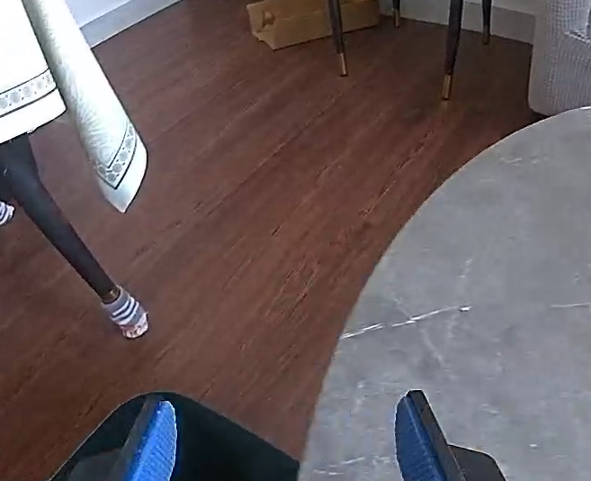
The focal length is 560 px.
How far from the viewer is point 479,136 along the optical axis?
117.4cm

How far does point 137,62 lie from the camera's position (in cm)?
172.2

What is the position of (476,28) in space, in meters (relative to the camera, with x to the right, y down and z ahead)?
(0.572, -0.672, 1.594)

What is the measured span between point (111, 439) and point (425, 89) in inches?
46.10

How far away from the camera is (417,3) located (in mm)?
1651

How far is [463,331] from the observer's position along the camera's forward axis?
0.593 feet

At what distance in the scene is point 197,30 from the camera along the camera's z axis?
1.872 m

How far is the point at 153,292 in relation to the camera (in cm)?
93.6

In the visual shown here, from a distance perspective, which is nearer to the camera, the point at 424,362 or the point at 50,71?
the point at 424,362

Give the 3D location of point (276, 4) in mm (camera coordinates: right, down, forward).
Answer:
(-59, -772, 1699)

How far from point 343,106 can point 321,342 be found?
0.700m

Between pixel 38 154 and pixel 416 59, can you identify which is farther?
pixel 416 59

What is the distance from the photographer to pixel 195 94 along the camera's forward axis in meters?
1.470

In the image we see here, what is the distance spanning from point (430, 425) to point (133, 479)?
0.056m

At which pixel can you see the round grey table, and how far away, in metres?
(556,285), 0.190 metres

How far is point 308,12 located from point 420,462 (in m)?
1.803

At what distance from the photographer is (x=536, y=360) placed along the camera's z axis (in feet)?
0.551

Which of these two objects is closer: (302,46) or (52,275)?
(52,275)
